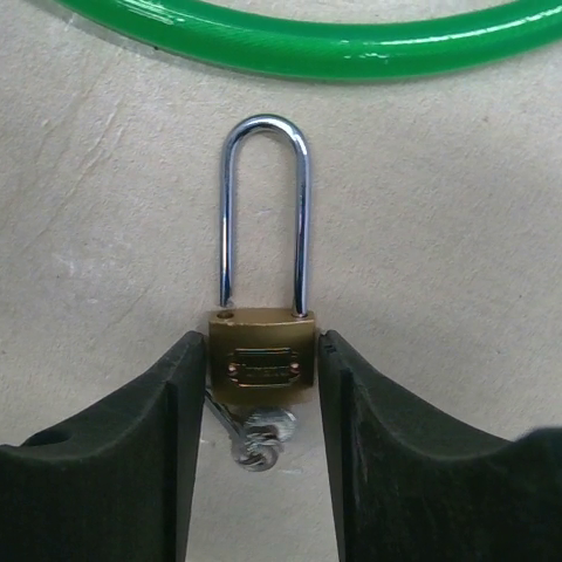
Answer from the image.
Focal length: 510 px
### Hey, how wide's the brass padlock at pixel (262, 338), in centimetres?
2.5 centimetres

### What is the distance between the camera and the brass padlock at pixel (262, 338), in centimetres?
Close to 14.0 centimetres.

